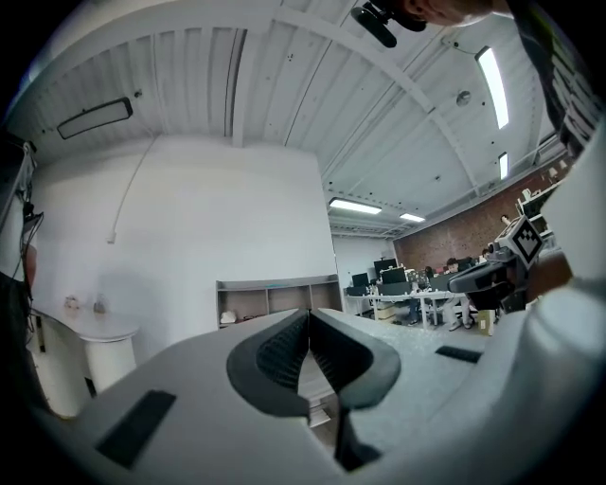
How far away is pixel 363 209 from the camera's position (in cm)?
250.2

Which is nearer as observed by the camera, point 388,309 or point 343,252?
point 388,309

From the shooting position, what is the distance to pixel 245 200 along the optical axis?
45.30 inches

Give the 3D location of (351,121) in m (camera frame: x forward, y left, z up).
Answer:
(1.325, -0.541, 1.377)

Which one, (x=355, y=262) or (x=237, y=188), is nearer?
(x=237, y=188)

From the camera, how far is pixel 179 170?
976mm

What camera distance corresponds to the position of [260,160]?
1.349 meters

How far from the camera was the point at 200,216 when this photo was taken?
3.149 feet

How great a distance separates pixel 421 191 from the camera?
2.726 meters

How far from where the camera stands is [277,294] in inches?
40.00

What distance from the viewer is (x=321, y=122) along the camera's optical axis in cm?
133.7

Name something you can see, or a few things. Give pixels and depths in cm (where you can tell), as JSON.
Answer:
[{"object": "round white table", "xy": [98, 334]}, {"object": "brick wall", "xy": [449, 241]}, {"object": "wooden shelf", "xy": [274, 296], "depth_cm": 100.2}, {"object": "white wall", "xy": [227, 219], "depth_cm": 104.3}]

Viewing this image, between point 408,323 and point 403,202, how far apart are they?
9.530ft

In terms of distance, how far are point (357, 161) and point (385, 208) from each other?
6.261ft

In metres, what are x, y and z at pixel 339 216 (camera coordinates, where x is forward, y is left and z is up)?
(3.460, -0.857, 0.603)

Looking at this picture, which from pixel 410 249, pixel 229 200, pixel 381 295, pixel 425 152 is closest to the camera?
pixel 229 200

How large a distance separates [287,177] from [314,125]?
72.5cm

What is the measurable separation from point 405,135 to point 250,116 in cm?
195.4
